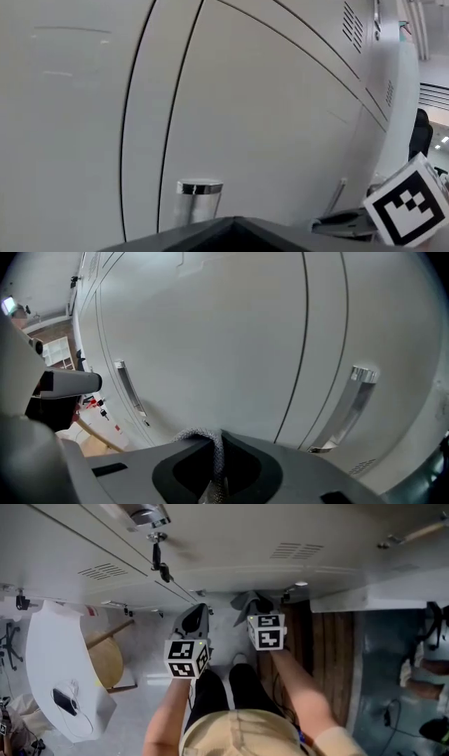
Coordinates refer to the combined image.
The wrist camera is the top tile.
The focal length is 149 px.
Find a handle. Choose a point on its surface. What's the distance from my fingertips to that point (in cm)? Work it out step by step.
Where the fingertips would meet: pixel (243, 215), depth ≈ 11.0 cm
Handle: pixel (198, 195), depth ≈ 12.8 cm
Forward = object depth - fingertip depth = 12.8 - 11.0 = 1.8 cm
Right of the fingertips ≈ -3.9 cm
Down from the fingertips ≈ -0.9 cm
Distance = √(forward² + right² + down²) = √(1.8² + (-3.9)² + (-0.9)²) = 4.4 cm
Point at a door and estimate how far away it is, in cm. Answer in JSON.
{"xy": [251, 121], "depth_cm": 12.9}
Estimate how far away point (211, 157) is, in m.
0.123
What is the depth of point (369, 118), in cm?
24.8
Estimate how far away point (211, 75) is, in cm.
10.3
